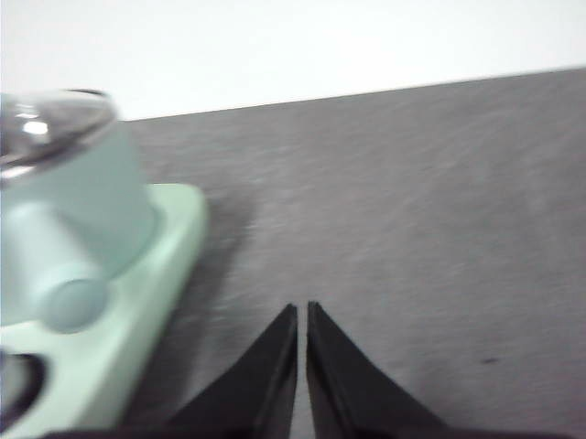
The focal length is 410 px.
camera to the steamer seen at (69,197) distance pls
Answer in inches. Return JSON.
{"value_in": 8.9}
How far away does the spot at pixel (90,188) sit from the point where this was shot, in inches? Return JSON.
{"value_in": 9.3}
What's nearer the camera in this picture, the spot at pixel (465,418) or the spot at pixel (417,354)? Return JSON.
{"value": "spot at pixel (465,418)"}
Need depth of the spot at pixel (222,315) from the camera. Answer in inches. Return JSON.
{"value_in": 11.6}
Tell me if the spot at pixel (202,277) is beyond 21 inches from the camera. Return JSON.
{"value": false}
